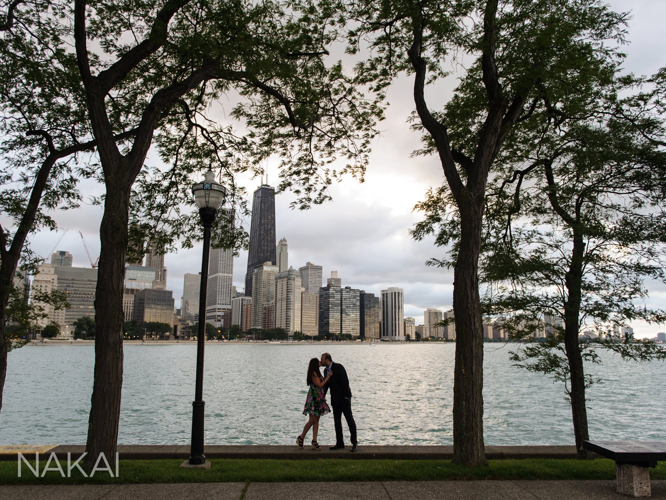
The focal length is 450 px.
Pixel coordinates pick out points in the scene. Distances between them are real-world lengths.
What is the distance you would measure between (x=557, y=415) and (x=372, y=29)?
23.7m

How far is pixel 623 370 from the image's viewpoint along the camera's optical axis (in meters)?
68.2

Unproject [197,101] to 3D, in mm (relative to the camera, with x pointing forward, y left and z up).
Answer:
(10756, 3204, 3522)

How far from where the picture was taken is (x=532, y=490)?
608 cm

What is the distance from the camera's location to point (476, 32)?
8.56 metres

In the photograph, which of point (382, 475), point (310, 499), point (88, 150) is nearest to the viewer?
point (310, 499)

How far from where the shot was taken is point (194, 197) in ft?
28.4

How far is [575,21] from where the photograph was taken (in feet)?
29.3

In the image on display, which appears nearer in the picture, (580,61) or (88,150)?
(580,61)

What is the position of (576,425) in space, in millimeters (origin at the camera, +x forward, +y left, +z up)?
(11040, -5898, -4255)

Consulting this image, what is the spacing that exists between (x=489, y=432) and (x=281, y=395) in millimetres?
14994

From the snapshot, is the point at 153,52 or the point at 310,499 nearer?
the point at 310,499

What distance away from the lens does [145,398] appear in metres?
28.7

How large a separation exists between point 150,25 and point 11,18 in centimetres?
232

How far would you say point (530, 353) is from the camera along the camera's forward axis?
1126 centimetres

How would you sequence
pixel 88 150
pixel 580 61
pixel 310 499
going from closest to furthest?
1. pixel 310 499
2. pixel 580 61
3. pixel 88 150

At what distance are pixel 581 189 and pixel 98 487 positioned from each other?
11457mm

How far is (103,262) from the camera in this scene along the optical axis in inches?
273

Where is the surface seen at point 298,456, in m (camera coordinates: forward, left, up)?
(8.90, 0.67, -4.05)

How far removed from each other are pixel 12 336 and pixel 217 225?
17.2 feet

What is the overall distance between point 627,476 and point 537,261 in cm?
557

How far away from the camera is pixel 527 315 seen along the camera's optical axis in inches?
444

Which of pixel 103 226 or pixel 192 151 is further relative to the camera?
pixel 192 151
